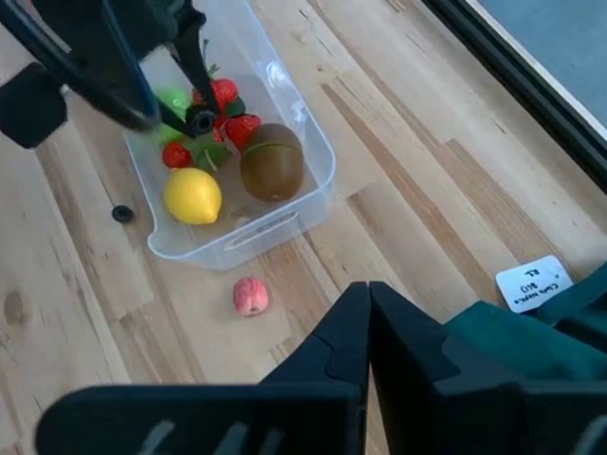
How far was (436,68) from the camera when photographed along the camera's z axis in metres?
0.41

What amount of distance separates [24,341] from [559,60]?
1668mm

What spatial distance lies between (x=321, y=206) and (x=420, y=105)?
155 millimetres

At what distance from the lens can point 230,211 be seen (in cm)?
38.1

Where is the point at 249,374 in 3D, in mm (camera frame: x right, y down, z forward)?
(-44, 123, 341)

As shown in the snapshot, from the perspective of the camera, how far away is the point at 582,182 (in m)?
0.36

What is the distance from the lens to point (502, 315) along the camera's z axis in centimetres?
29.0

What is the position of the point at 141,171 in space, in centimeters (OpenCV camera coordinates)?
(-15.5, -5.4, 39.9)

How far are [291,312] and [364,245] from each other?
86 mm

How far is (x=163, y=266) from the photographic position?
373 millimetres

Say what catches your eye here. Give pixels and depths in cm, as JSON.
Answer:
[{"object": "pink peach", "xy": [251, 297], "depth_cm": 33.5}]

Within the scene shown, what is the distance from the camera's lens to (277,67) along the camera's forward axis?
0.42 meters

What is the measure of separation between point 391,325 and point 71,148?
1.414ft

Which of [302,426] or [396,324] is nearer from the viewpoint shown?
[302,426]

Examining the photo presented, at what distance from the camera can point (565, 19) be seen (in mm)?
1414

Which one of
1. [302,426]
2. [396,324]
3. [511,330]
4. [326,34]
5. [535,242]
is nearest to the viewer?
[302,426]

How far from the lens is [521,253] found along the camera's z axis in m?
0.34

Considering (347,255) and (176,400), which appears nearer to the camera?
(176,400)
